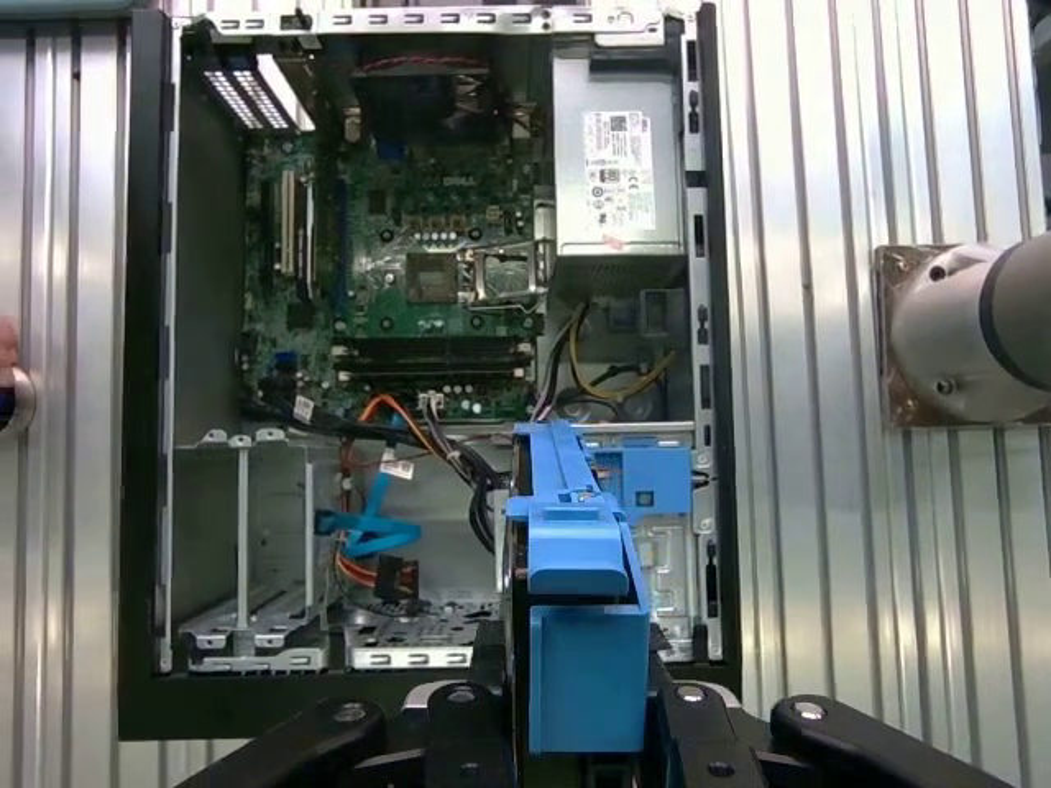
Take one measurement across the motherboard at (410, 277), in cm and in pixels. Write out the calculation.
Actual span ≈ 24.3 cm
Endpoints: (245, 274), (538, 281)
Span in pixels = sqrt((538 - 245)^2 + (281 - 274)^2) = 293 px
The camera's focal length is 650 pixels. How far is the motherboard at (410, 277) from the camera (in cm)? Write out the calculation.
Distance = focal length * actual span / span in pixels = 650 * 24.3 / 293 = 53.9 cm
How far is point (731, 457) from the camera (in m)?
0.380
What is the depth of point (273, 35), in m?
0.395
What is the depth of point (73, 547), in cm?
54.3
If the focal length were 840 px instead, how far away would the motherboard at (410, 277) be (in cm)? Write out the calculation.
Distance = focal length * actual span / span in pixels = 840 * 24.3 / 293 = 69.7 cm
